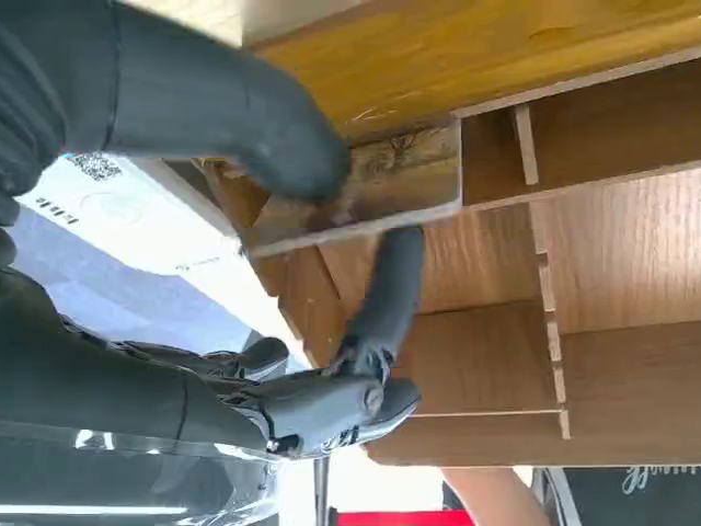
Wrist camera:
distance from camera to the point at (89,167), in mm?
Around 224 millimetres.
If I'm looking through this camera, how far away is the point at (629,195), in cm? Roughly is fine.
20 centimetres or so.
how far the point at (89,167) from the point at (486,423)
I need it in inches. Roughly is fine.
It comes to 9 inches.
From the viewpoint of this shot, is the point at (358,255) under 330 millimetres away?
Yes
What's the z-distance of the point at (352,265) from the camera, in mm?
Somewhere near 247 millimetres.
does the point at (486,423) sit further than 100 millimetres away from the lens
Yes
